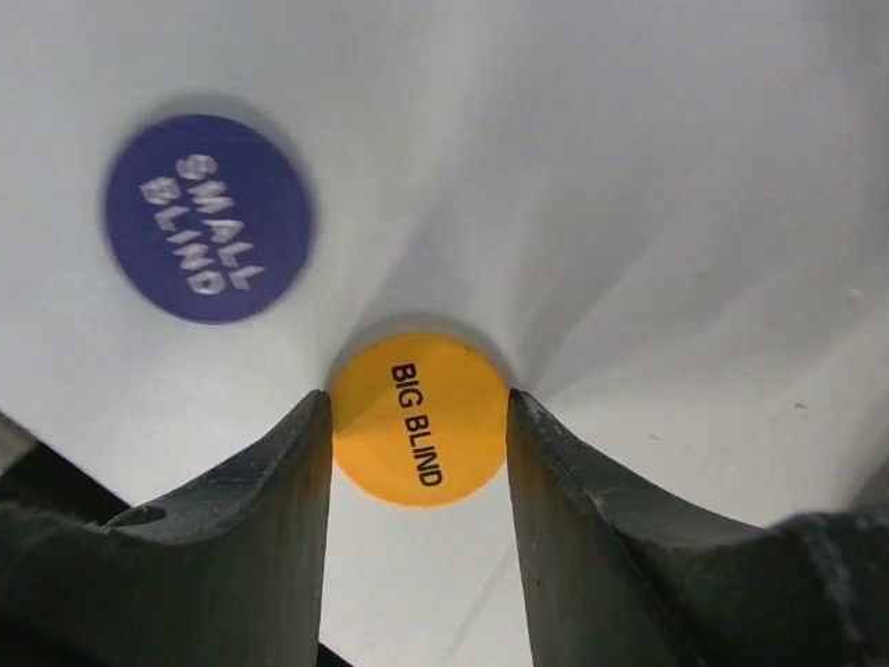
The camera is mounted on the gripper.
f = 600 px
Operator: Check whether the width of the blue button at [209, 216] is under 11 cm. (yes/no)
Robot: yes
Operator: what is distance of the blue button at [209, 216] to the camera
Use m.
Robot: Its depth is about 0.135 m.
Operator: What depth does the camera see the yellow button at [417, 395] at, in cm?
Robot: Estimated at 14.5 cm.
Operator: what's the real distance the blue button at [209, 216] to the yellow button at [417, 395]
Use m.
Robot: That's roughly 0.064 m.
